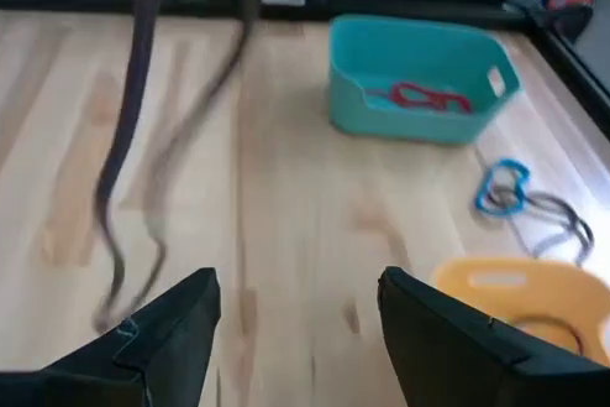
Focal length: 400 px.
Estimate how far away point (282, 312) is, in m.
0.255
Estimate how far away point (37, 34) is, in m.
0.426
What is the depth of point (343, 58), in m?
0.389
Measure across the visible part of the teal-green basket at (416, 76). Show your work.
Physical size ≈ 15.3 cm
Edge pixels: (330, 71), (517, 91)
Size in pixels = sqrt((517 - 330)^2 + (91 - 71)^2) = 188 px
